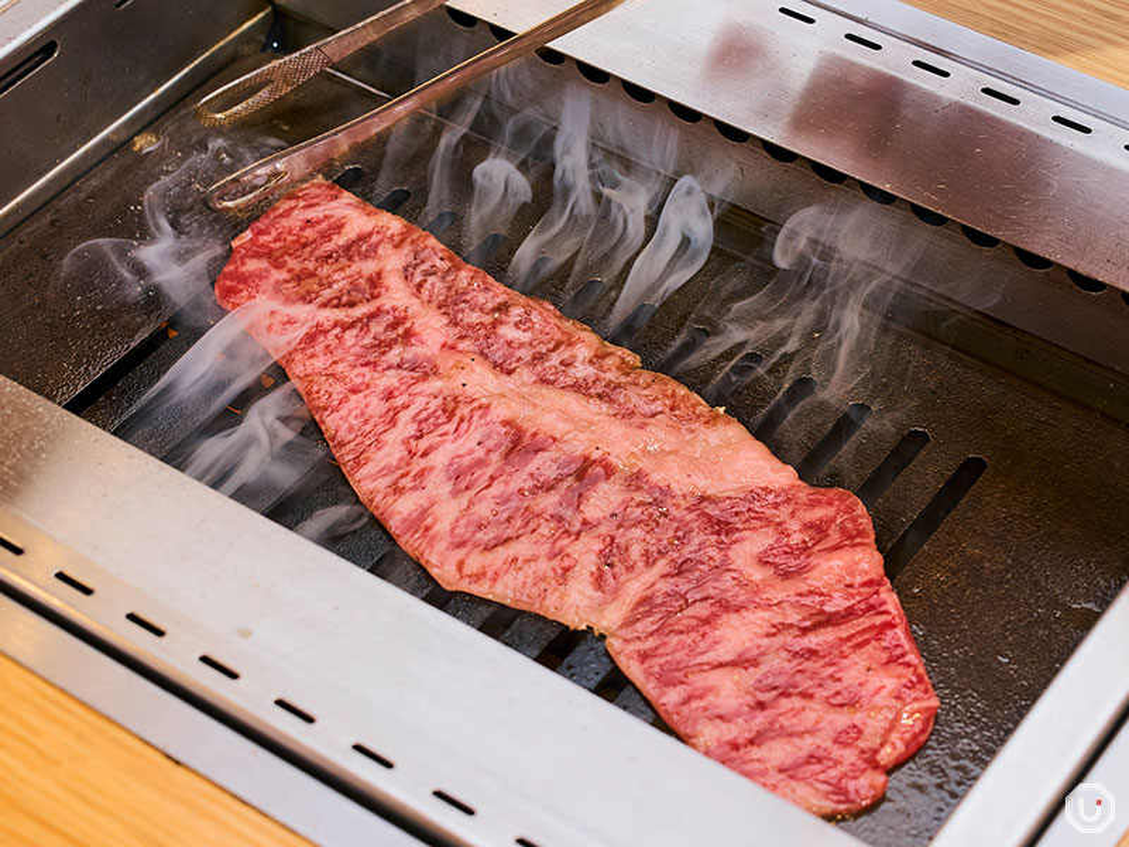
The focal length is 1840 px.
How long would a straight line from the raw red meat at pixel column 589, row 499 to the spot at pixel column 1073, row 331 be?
~14.0 centimetres

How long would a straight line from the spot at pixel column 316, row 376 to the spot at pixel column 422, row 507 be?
~5.3 centimetres

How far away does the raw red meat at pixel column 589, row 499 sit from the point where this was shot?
~47.9 centimetres

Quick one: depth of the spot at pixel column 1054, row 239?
~47.4 centimetres

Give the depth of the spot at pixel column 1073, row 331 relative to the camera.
~49.9 centimetres

